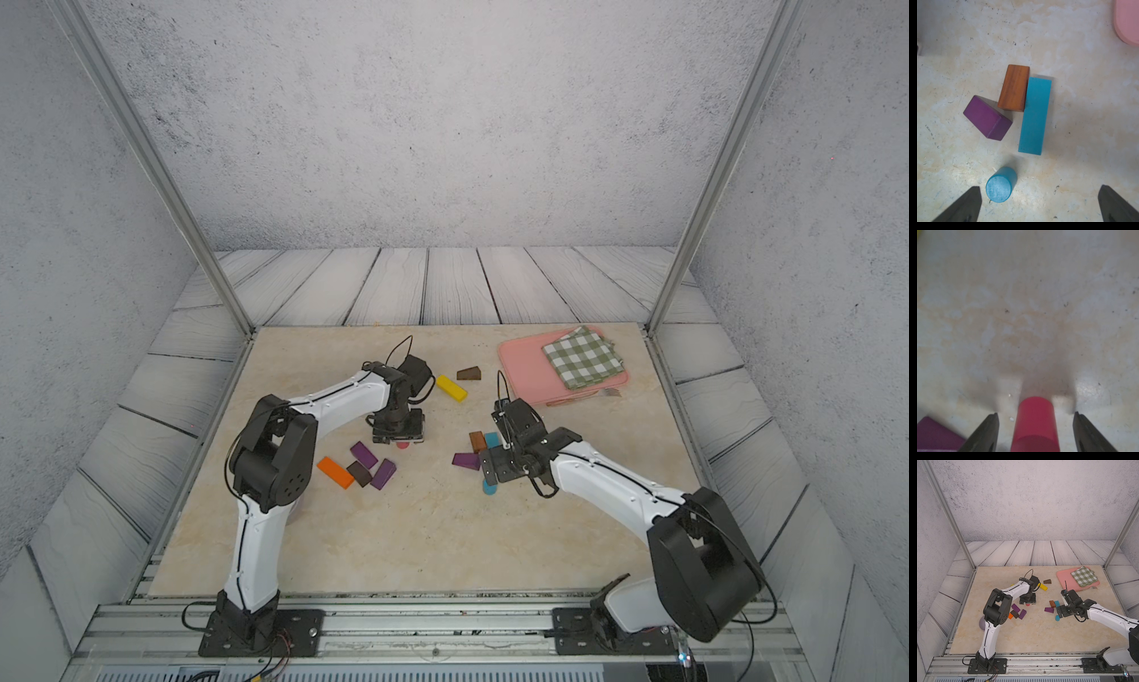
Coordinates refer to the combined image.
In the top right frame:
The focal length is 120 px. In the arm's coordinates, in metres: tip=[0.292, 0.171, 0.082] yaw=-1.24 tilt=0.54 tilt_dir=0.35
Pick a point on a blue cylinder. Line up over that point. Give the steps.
Blue cylinder: pixel (1001, 184)
Where the gripper would land: (1042, 162)
Offset right in the picture ≈ -0.044 m
Offset up in the picture ≈ -0.014 m
Picture right, in the arm's axes = (cos(yaw), sin(yaw)) = (cos(-1.24), sin(-1.24)) = (0.325, -0.946)
Picture up, in the arm's axes = (-sin(yaw), cos(yaw)) = (0.946, 0.325)
Move = offset right × picture right + offset up × picture up = -0.044 × (0.325, -0.946) + (-0.014) × (0.946, 0.325) = (-0.028, 0.037) m
Target = tip + move = (0.292, 0.171) + (-0.028, 0.037) = (0.264, 0.208) m
Length of the move = √((-0.028)² + 0.037²) = 0.046 m
Already lined up (within 0.02 m)? 0.046 ≥ 0.02, so no
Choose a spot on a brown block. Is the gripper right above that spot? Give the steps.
Brown block: pixel (1014, 88)
Where the gripper would land: (1042, 162)
Offset right in the picture ≈ -0.036 m
Offset up in the picture ≈ 0.090 m
Picture right, in the arm's axes = (cos(yaw), sin(yaw)) = (cos(-1.24), sin(-1.24)) = (0.325, -0.946)
Picture up, in the arm's axes = (-sin(yaw), cos(yaw)) = (0.946, 0.325)
Move = offset right × picture right + offset up × picture up = -0.036 × (0.325, -0.946) + 0.090 × (0.946, 0.325) = (0.073, 0.063) m
Target = tip + move = (0.292, 0.171) + (0.073, 0.063) = (0.365, 0.234) m
Length of the move = √(0.073² + 0.063²) = 0.096 m
Lined up (within 0.02 m)? 0.096 ≥ 0.02, so no
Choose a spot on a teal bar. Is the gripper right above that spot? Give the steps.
Teal bar: pixel (1034, 115)
Where the gripper would land: (1042, 162)
Offset right in the picture ≈ -0.010 m
Offset up in the picture ≈ 0.058 m
Picture right, in the arm's axes = (cos(yaw), sin(yaw)) = (cos(-1.24), sin(-1.24)) = (0.325, -0.946)
Picture up, in the arm's axes = (-sin(yaw), cos(yaw)) = (0.946, 0.325)
Move = offset right × picture right + offset up × picture up = -0.010 × (0.325, -0.946) + 0.058 × (0.946, 0.325) = (0.052, 0.028) m
Target = tip + move = (0.292, 0.171) + (0.052, 0.028) = (0.344, 0.199) m
Length of the move = √(0.052² + 0.028²) = 0.059 m
Lined up (within 0.02 m)? 0.059 ≥ 0.02, so no
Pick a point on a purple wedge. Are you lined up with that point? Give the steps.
Purple wedge: pixel (987, 117)
Where the gripper would land: (1042, 162)
Offset right in the picture ≈ -0.068 m
Offset up in the picture ≈ 0.055 m
Picture right, in the arm's axes = (cos(yaw), sin(yaw)) = (cos(-1.24), sin(-1.24)) = (0.325, -0.946)
Picture up, in the arm's axes = (-sin(yaw), cos(yaw)) = (0.946, 0.325)
Move = offset right × picture right + offset up × picture up = -0.068 × (0.325, -0.946) + 0.055 × (0.946, 0.325) = (0.030, 0.082) m
Target = tip + move = (0.292, 0.171) + (0.030, 0.082) = (0.322, 0.253) m
Length of the move = √(0.030² + 0.082²) = 0.087 m
Lined up (within 0.02 m)? 0.087 ≥ 0.02, so no
